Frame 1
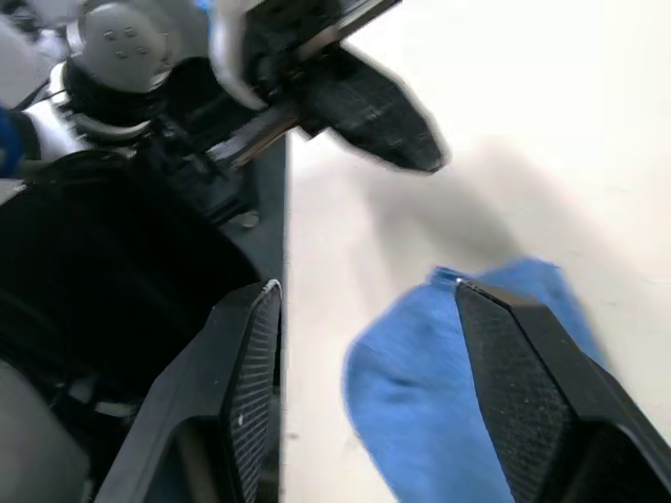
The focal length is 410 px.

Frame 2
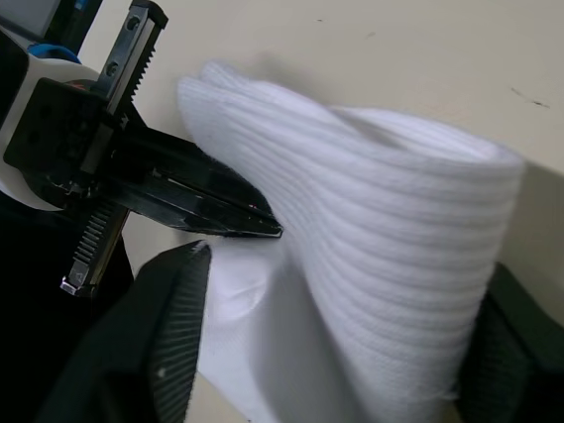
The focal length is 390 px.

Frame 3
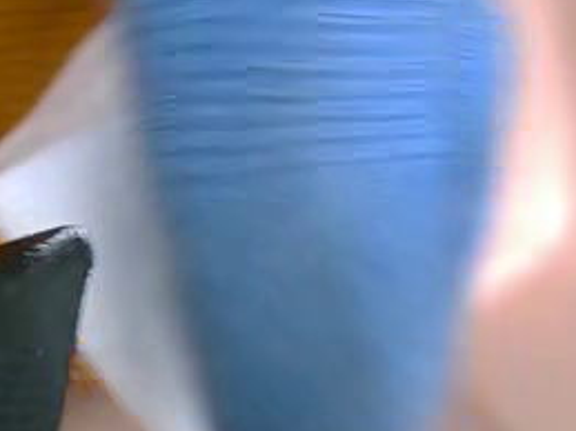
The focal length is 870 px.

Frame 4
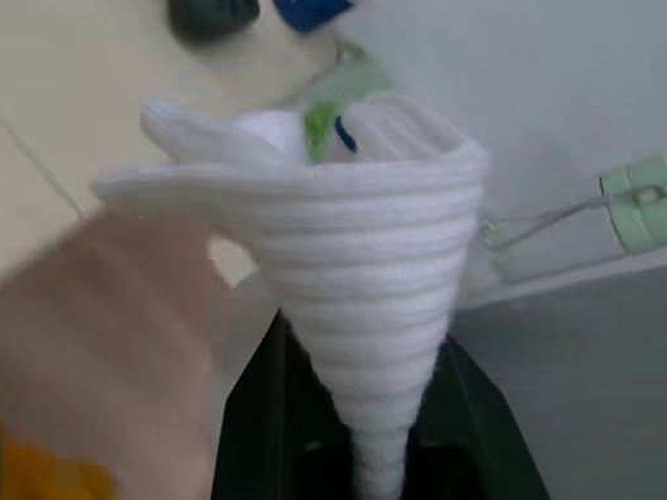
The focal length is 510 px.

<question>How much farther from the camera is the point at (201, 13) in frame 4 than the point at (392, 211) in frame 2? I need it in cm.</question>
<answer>32.5 cm</answer>
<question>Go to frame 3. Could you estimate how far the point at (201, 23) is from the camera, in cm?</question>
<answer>12.6 cm</answer>
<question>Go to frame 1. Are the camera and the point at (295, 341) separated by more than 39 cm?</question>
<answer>no</answer>
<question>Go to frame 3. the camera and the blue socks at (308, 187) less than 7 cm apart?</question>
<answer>no</answer>
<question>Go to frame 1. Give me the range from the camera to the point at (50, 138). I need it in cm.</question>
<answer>26.6 cm</answer>
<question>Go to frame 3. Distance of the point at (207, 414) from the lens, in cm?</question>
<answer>13.6 cm</answer>
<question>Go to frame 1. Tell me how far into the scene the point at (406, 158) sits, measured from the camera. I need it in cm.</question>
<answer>14.8 cm</answer>
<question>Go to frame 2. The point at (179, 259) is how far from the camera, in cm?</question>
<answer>8.4 cm</answer>
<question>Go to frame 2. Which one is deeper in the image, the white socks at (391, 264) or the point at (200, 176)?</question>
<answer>the point at (200, 176)</answer>
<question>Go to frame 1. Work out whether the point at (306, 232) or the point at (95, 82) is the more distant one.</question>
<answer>the point at (306, 232)</answer>
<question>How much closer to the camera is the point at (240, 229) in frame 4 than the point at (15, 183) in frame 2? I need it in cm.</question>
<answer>8.9 cm</answer>
